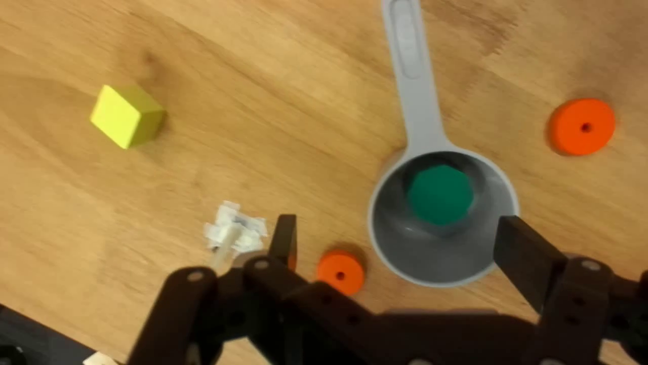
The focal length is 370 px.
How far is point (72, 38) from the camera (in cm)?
26.4
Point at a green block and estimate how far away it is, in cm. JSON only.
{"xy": [440, 195], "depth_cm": 23.5}
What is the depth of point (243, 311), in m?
0.114
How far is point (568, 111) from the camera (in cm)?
24.0
